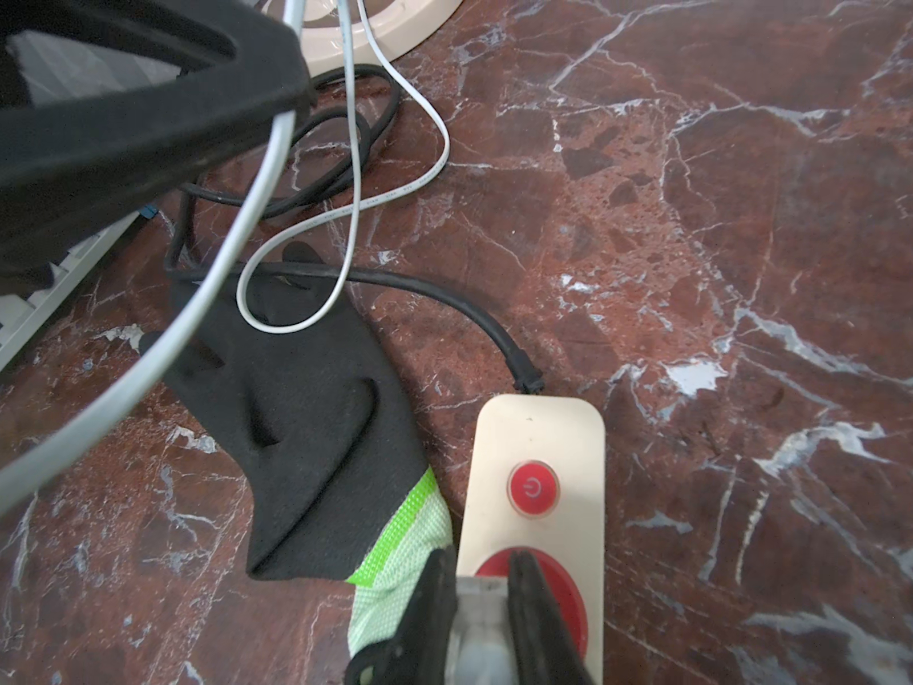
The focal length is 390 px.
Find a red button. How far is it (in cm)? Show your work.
Pixel: (534, 486)
Endpoints: (508, 488), (558, 488)
Size in pixels = 558 - 508 = 50 px
True size: about 1.7 cm
Depth = focal length * true size / size in pixels = 390 * 1.7 / 50 = 13.3 cm
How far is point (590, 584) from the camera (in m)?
0.115
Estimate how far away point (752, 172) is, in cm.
19.2
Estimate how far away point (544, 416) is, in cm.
13.8
